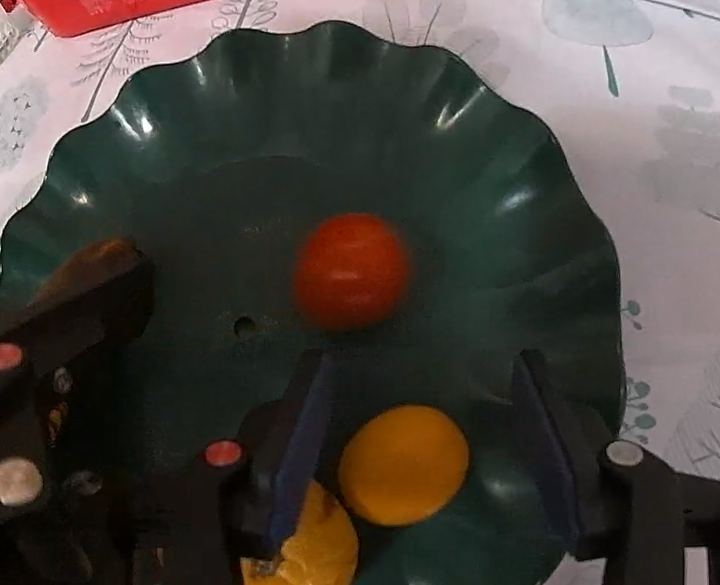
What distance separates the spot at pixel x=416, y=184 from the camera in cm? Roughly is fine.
16
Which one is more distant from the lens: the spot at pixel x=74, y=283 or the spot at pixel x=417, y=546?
spot at pixel x=74, y=283
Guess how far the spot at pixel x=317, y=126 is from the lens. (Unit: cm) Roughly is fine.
18
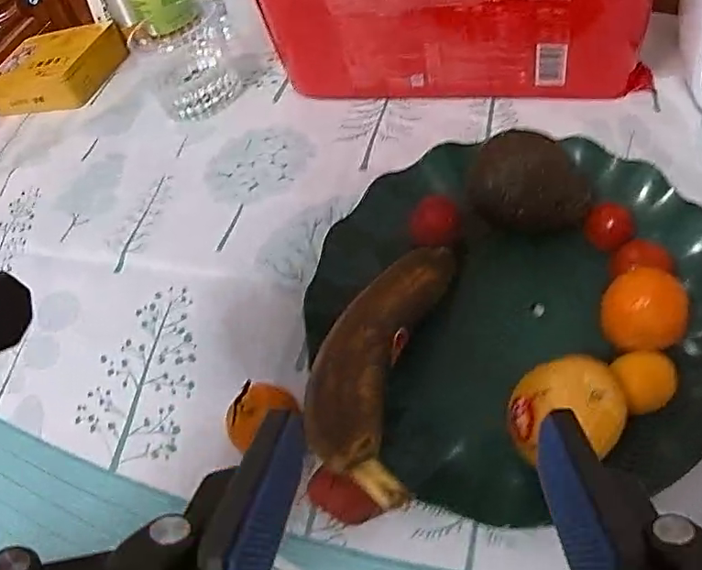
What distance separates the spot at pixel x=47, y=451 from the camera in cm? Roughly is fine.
32
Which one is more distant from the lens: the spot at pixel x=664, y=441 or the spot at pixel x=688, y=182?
spot at pixel x=688, y=182
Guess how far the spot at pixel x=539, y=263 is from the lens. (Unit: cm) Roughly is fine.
31
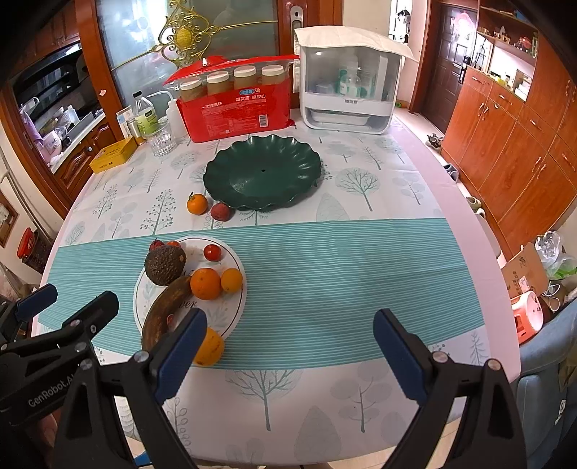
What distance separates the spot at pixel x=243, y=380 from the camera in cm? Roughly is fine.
24
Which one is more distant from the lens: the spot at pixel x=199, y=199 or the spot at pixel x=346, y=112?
spot at pixel x=346, y=112
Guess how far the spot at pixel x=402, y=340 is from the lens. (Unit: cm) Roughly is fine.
8
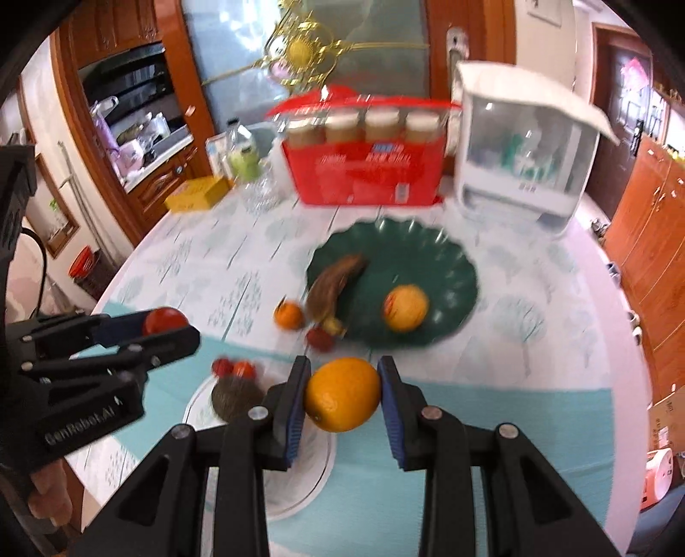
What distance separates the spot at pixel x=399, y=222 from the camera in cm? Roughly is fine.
43
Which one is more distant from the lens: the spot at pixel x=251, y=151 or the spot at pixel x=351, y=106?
spot at pixel x=251, y=151
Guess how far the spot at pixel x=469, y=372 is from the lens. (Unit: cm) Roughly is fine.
28
